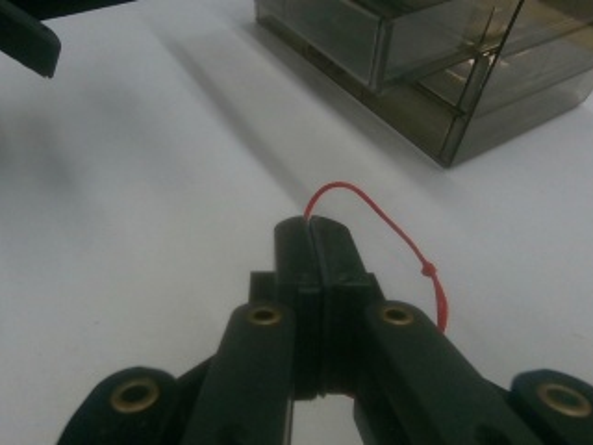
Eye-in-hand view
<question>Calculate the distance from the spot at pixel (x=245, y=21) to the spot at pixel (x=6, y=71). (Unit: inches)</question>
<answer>7.9 in</answer>
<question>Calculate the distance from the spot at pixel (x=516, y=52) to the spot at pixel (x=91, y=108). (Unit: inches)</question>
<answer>10.1 in</answer>
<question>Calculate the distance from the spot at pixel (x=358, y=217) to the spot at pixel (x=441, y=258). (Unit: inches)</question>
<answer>1.8 in</answer>
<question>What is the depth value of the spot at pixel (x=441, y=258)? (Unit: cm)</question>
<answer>20.8 cm</answer>
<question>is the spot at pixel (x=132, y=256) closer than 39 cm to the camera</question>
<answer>Yes</answer>
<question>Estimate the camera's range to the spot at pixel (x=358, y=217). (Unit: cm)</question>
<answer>22.2 cm</answer>
